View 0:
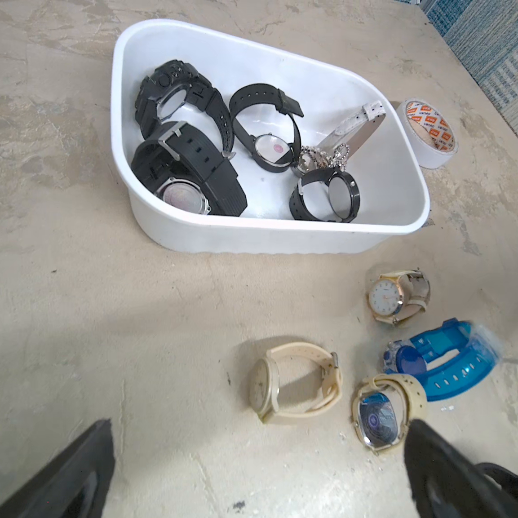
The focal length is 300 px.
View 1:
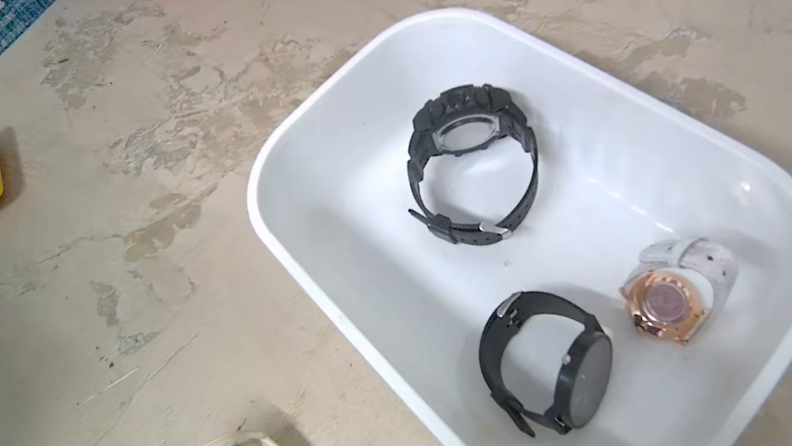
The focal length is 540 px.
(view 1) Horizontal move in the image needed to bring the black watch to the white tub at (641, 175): right.
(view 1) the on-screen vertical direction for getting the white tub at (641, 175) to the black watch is up
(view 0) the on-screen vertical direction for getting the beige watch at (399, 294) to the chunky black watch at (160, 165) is up
